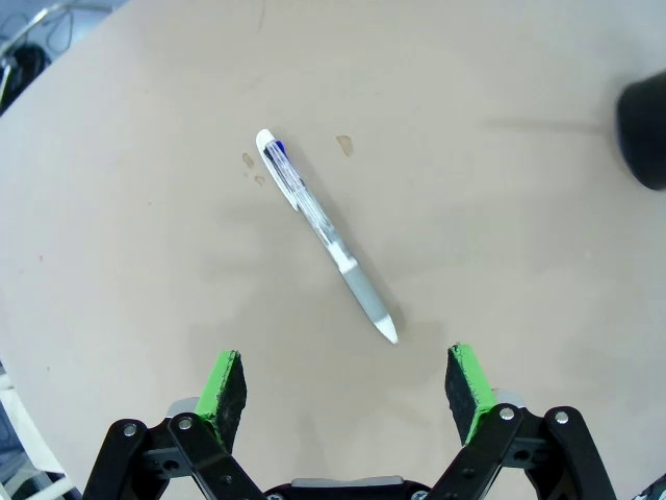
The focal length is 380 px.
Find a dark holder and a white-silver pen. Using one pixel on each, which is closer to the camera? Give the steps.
Dark holder: at (646, 130), depth ≈ 16.5 cm
White-silver pen: at (325, 234), depth ≈ 20.3 cm
Depths: 16.5 < 20.3
Answer: dark holder
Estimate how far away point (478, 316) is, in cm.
20.7
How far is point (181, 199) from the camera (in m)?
0.214
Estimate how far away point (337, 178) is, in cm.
20.6
